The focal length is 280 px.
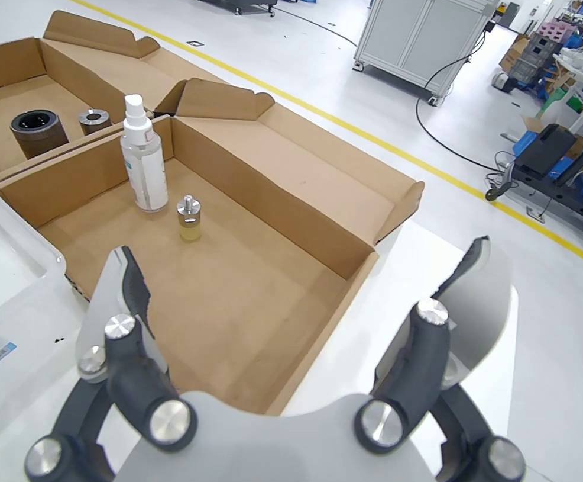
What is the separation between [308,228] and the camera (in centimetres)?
34.8

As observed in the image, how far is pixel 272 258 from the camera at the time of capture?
35.3 cm

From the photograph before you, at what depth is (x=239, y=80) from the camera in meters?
1.95

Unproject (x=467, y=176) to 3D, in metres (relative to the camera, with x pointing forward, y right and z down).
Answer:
(1.837, 1.170, -0.426)

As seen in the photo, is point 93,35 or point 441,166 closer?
point 93,35

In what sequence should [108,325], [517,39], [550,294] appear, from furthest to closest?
[517,39] → [550,294] → [108,325]

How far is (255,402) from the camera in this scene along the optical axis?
253 mm

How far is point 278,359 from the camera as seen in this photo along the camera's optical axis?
0.28 meters

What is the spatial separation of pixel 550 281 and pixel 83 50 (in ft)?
6.59

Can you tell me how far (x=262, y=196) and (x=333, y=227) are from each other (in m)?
0.10

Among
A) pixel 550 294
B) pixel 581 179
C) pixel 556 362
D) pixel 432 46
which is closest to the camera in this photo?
pixel 556 362

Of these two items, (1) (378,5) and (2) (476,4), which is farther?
(1) (378,5)

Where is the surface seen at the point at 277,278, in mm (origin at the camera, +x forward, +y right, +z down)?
(338, -18, 44)

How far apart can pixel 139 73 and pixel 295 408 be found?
1.946 ft

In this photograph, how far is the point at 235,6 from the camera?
3.18 metres

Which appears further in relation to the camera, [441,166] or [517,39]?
[517,39]

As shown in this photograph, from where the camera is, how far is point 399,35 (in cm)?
238.1

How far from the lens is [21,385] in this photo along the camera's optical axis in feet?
0.74

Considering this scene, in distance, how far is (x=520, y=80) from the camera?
343.3cm

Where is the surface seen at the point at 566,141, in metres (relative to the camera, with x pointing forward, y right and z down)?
(1.508, 1.591, -0.571)

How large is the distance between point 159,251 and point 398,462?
32.3cm

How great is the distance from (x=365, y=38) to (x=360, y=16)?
292.0cm

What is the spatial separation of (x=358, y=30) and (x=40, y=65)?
15.027 ft
